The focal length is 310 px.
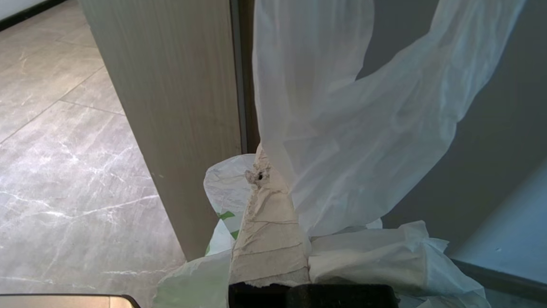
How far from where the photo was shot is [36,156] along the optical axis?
1.028 metres

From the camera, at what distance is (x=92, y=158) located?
1027mm

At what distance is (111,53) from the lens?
371 millimetres

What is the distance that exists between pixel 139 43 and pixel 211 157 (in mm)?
182

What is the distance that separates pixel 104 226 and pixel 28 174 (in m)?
0.372

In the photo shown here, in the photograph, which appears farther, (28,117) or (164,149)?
(28,117)

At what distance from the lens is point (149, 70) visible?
37.6cm

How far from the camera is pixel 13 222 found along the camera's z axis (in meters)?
0.849

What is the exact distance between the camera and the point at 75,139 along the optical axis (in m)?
1.089

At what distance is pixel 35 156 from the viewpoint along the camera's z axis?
102.8 centimetres

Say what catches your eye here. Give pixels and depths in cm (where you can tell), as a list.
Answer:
- door (175, 102): 40.4 cm
- trash bag (365, 141)

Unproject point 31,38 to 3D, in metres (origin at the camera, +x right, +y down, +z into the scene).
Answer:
(-1.320, -0.625, 1.632)

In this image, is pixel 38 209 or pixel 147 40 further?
pixel 38 209

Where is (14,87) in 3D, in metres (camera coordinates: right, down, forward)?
(-1.139, -0.290, 1.312)

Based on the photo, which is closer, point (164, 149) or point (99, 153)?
point (164, 149)

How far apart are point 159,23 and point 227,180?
19.3 cm

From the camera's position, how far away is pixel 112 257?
78.6 centimetres

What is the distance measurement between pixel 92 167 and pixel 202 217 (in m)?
0.621
